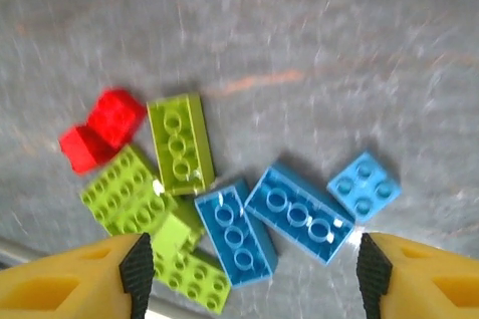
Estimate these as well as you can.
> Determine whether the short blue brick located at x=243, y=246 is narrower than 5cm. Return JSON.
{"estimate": true}
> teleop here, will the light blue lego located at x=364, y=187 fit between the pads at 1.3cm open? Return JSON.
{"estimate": false}
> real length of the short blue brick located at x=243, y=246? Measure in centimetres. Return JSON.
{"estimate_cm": 6.5}
